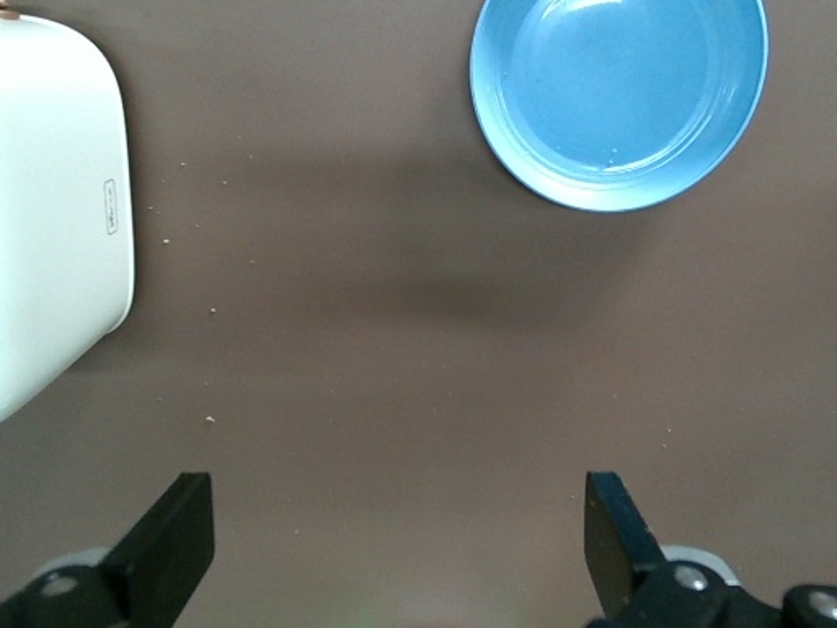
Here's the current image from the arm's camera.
> From the wrist camera's view, if the gripper slides left, is it moving toward or away from the white toaster?
Toward.
> If the gripper's lateral error is its position minus the white toaster's, with rightward positive in the camera view, is that error negative or positive?
Positive.
> The blue plate @ (x=622, y=39) would vanish from the frame earliest under a pan in which direction, right or left?
Left.
> Which direction, right or left, would you tug the blue plate @ (x=622, y=39) to get it nearer the middle of the image?
Left.
